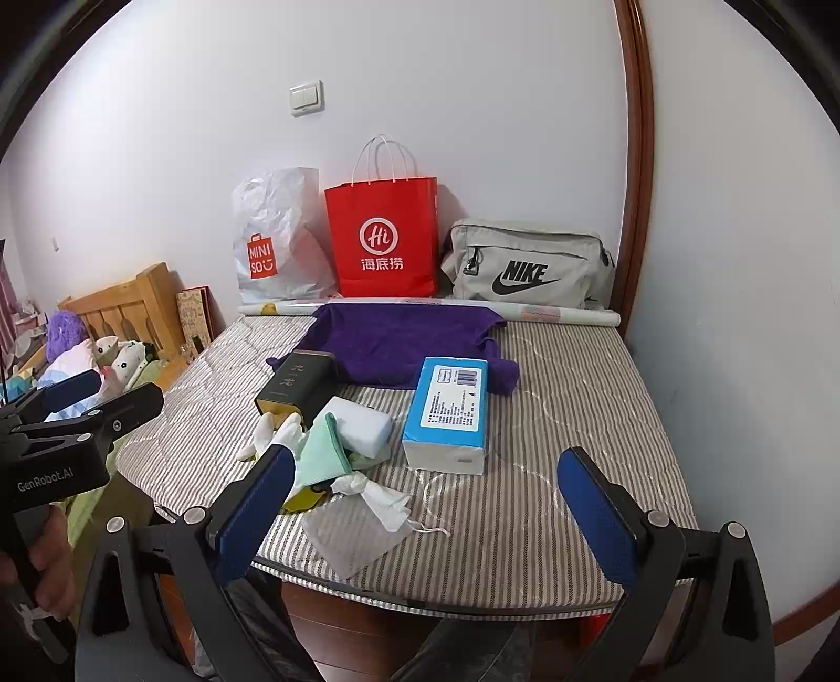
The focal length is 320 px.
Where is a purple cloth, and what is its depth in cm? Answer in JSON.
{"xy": [380, 344], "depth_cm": 59.2}
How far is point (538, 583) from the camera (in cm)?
24.8
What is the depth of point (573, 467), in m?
0.097
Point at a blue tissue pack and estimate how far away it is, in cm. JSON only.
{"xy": [444, 436], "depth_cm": 33.9}
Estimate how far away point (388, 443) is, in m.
0.410
